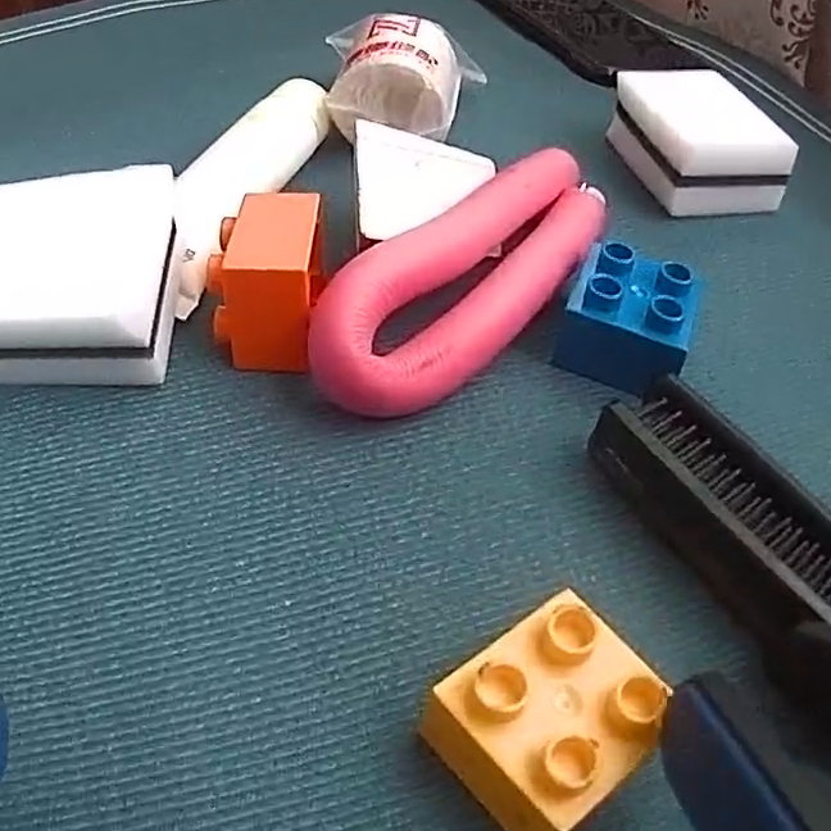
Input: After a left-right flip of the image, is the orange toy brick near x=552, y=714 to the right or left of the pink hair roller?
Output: Left
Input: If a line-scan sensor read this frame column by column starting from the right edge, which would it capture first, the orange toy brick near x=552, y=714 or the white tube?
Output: The orange toy brick
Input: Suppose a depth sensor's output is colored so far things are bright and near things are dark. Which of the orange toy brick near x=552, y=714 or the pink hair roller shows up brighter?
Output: The pink hair roller
